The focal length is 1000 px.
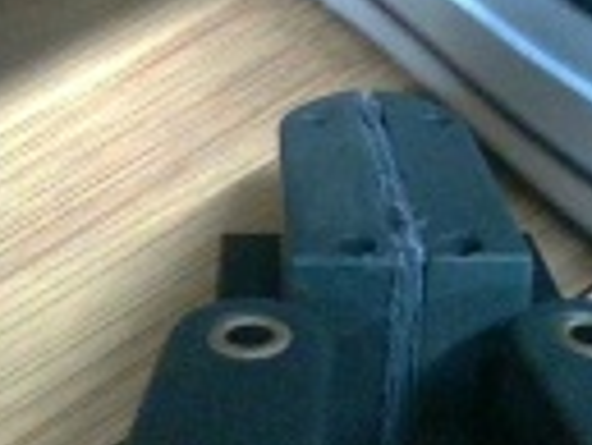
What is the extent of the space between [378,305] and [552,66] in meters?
0.039

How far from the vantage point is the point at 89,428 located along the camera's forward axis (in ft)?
0.355

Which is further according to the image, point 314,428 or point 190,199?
point 190,199

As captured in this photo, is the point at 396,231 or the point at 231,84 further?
the point at 231,84

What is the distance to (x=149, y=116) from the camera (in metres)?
0.129

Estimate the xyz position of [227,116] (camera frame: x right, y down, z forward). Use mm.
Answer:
(-9, -14, 128)

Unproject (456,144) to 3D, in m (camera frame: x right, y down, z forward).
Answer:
(0.015, -0.007, 0.093)

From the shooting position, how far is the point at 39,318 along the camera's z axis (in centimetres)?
11.5

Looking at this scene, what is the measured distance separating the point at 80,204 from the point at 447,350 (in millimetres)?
58

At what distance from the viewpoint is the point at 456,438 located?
0.083 meters

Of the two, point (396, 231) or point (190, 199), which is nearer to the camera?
point (396, 231)

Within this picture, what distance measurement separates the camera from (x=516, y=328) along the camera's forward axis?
0.076 m

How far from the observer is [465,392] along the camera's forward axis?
82 mm

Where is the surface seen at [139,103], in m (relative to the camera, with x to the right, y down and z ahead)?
(-0.021, -0.016, 0.130)

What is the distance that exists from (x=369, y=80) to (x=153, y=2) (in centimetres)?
3.3

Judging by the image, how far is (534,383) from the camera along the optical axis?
0.071 meters

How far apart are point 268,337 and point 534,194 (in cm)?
5.1

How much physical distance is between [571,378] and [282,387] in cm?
2.0

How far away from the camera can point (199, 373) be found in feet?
0.227

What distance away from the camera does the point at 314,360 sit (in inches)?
2.77

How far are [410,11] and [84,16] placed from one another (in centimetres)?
5.6
